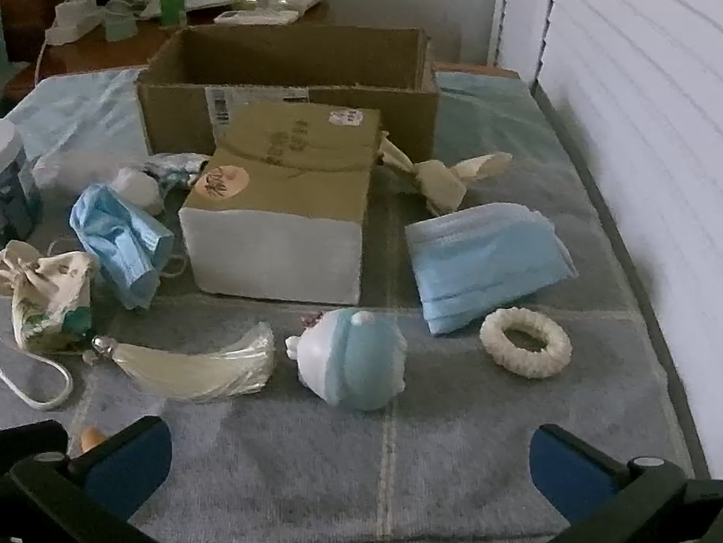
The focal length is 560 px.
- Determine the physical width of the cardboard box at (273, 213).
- 9.1 centimeters.
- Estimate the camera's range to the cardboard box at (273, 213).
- 26.8 centimeters.
